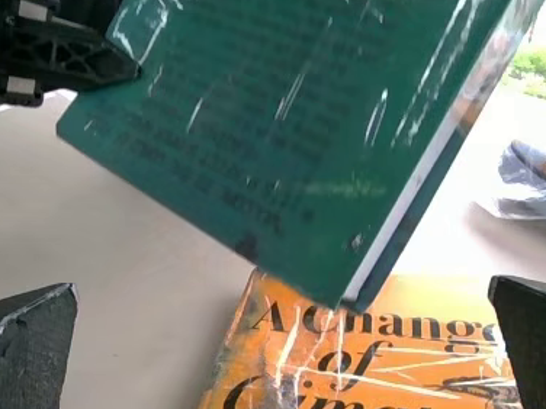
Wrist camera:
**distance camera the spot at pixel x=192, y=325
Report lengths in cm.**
approximately 35.1 centimeters

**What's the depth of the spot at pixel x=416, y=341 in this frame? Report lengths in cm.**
approximately 29.6 centimeters

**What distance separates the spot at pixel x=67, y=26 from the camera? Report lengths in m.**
approximately 0.279 meters

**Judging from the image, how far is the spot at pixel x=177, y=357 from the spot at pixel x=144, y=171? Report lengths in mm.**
approximately 120 millimeters

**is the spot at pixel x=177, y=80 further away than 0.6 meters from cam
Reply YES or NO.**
NO

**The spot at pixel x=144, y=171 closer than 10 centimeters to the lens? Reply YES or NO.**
NO

